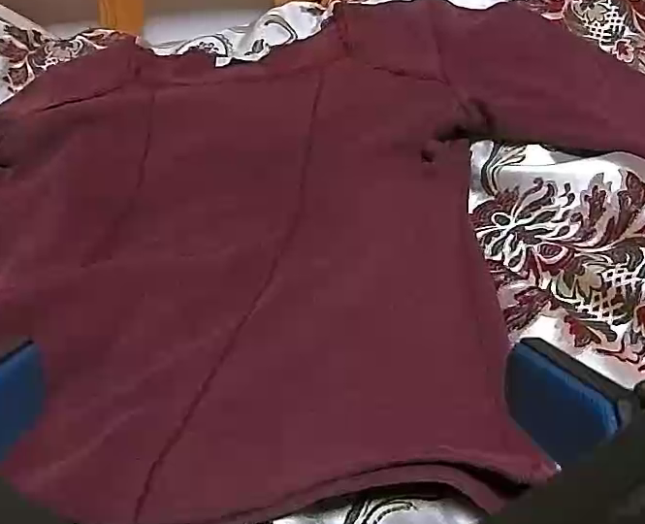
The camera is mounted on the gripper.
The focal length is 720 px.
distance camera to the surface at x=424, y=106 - 501 millimeters
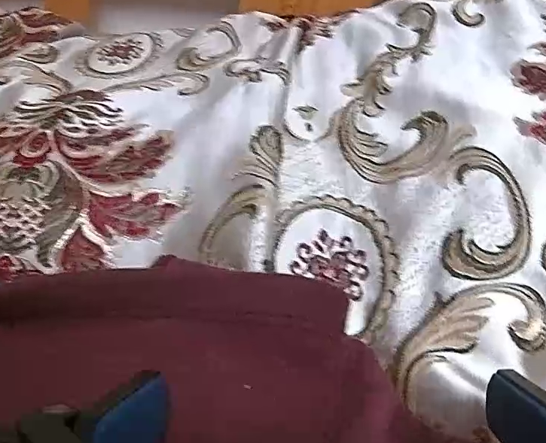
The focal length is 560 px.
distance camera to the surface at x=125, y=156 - 283 millimeters
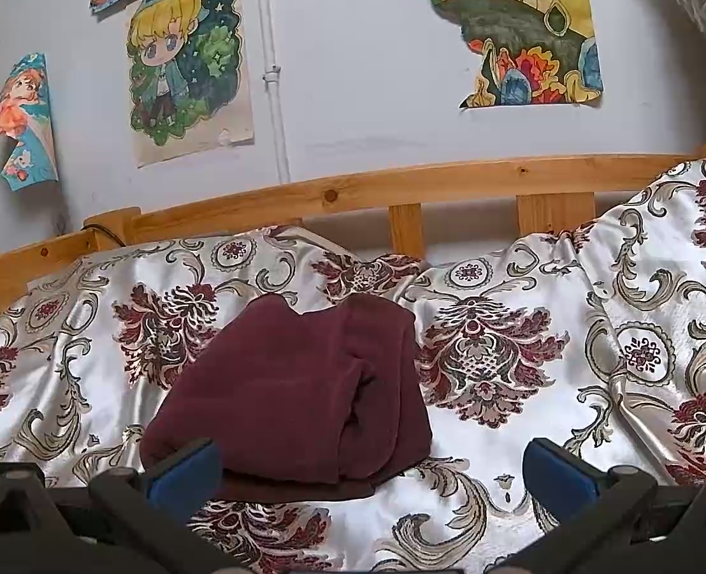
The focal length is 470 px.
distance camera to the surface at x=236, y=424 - 325 millimeters
